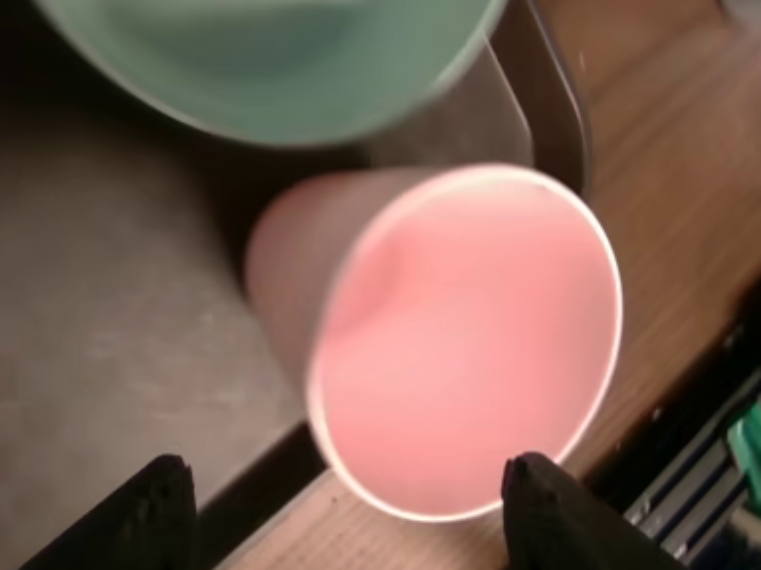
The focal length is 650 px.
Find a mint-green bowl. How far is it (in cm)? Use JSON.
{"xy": [288, 18], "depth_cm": 18.7}
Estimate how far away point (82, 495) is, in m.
0.19
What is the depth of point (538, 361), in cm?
15.9
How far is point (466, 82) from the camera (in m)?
0.21
